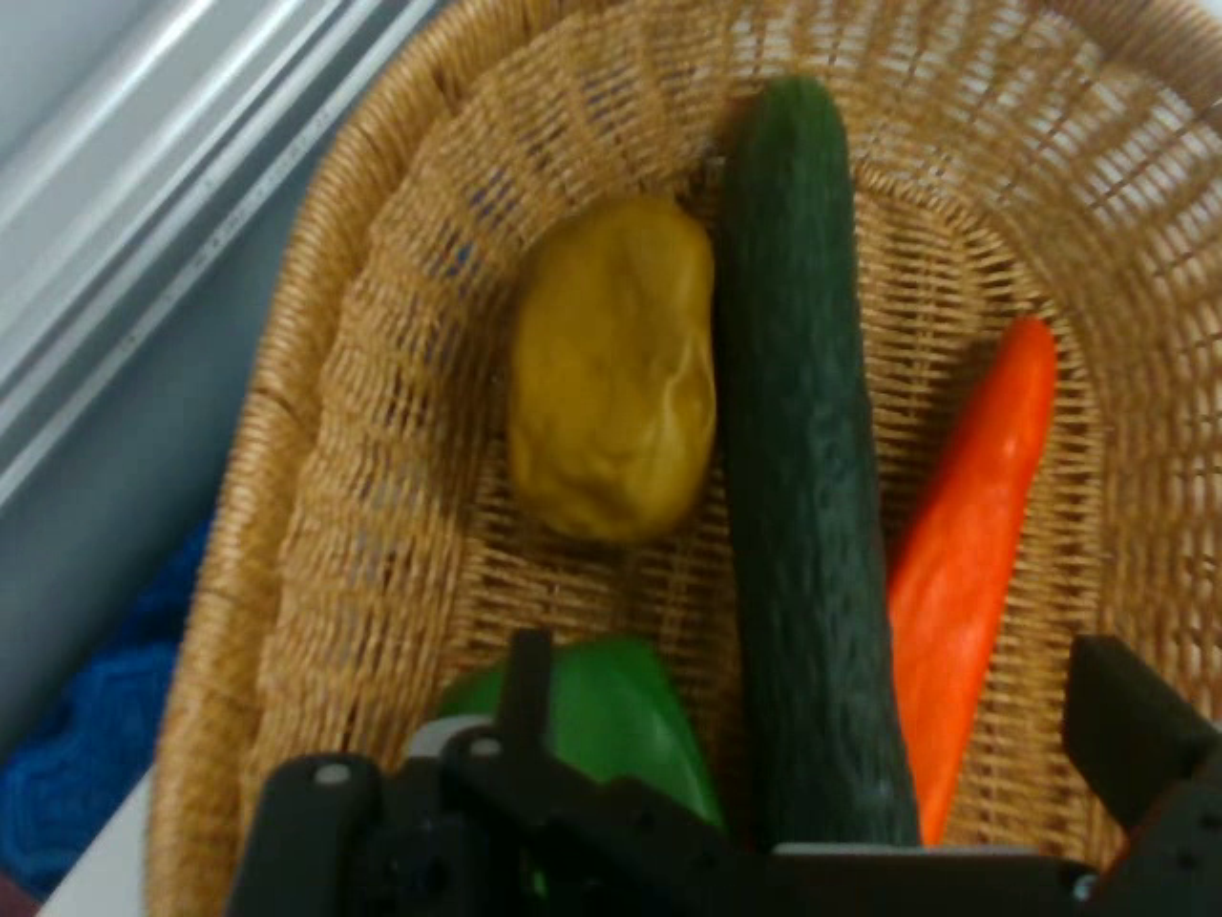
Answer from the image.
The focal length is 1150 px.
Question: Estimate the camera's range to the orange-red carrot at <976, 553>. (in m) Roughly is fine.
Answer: about 0.29 meters

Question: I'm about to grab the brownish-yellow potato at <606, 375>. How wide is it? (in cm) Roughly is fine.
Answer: about 5 centimeters

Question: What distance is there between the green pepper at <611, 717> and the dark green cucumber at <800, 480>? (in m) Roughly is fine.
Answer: about 0.07 meters

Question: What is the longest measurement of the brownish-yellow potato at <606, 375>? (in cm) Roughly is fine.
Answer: about 9 centimeters

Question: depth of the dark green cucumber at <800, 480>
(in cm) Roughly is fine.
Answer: about 26 centimeters

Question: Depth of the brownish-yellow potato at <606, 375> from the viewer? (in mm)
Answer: about 282 millimeters

